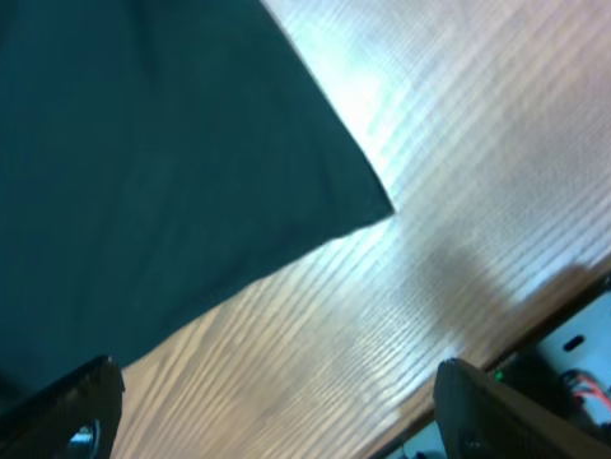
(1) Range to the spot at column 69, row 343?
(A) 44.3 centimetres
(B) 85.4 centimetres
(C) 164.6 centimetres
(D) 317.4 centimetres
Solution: A
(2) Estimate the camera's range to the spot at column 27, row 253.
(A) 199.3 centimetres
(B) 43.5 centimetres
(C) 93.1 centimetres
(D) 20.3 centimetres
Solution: B
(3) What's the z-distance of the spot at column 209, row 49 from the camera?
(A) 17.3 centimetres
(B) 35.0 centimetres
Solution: B
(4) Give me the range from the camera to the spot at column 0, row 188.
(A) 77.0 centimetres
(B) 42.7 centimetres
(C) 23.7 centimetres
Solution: B
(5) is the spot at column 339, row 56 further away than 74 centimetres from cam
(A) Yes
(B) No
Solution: B
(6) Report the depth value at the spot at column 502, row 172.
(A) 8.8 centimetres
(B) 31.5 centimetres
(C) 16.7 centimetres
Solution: B
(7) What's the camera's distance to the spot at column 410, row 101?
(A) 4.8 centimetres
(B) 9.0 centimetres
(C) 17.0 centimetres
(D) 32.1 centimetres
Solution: D
